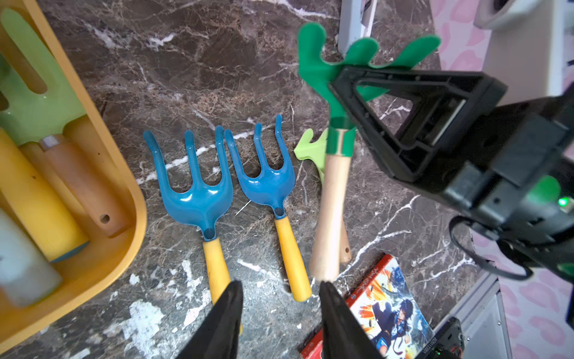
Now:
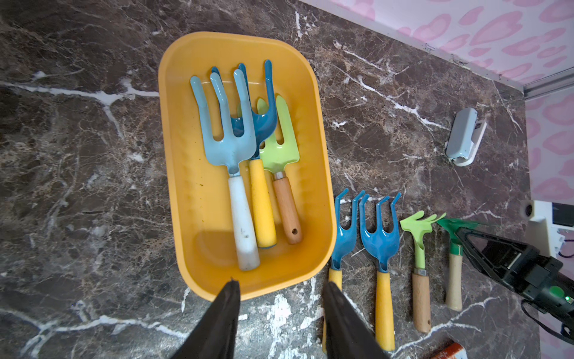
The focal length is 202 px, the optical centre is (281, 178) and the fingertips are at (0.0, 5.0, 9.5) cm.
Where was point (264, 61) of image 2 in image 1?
out of view
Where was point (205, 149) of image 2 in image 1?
out of view
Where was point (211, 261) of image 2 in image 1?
out of view
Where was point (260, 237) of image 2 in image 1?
[43, 246]
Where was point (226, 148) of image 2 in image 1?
out of view
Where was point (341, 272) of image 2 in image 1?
[218, 241]
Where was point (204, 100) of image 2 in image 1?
out of view
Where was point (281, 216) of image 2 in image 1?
[81, 203]
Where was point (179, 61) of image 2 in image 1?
out of view
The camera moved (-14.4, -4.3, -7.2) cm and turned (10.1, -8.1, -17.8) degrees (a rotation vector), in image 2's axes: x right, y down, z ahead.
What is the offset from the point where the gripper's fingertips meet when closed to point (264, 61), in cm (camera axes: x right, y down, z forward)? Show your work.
Match in image 1: out of view, so can't triangulate
Estimated depth ~ 24.2 cm
Right of the camera ~ -2.1 cm
Down from the camera ~ -13.2 cm
From the fingertips = (right, down, depth) - fingertips = (-2.1, -13.2, 24.2) - (0.0, 5.0, 9.5) = (-2.1, -18.2, 14.7) cm
Between the fingers? no
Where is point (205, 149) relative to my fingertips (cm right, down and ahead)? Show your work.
Match in image 1: out of view, so can't triangulate
Estimated depth ~ 24.1 cm
Right of the camera ~ -9.2 cm
Down from the camera ~ -3.2 cm
From the fingertips = (right, down, depth) - fingertips = (-9.2, -3.2, 24.1) - (0.0, 5.0, 9.5) = (-9.2, -8.2, 14.6) cm
Between the fingers? no
